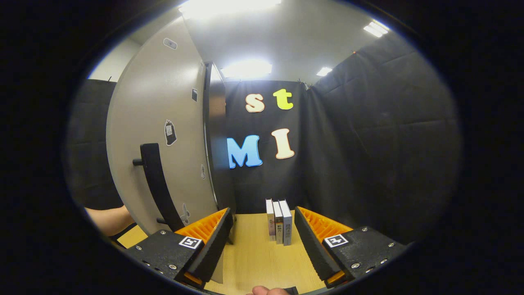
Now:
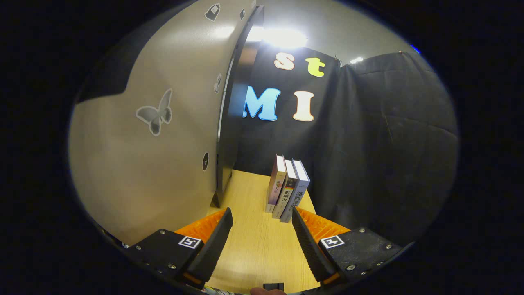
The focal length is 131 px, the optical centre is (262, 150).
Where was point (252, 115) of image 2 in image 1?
[240, 165]
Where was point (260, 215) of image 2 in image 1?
[266, 244]
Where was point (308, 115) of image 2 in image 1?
[288, 151]
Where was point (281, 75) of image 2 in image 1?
[256, 118]
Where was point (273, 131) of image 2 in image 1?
[262, 174]
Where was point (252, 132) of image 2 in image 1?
[245, 179]
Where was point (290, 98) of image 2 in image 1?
[269, 140]
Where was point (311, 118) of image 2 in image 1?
[292, 153]
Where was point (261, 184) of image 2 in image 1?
[262, 220]
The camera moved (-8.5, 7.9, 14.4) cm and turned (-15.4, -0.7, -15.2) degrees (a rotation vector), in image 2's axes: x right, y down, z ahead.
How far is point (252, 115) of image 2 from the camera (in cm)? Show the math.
Same point in image 1: (240, 165)
Lens distortion: too large to triangulate
Depth ≈ 90.8 cm
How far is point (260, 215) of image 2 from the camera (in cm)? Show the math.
Same point in image 1: (266, 244)
Lens distortion: too large to triangulate
Depth ≈ 46.8 cm
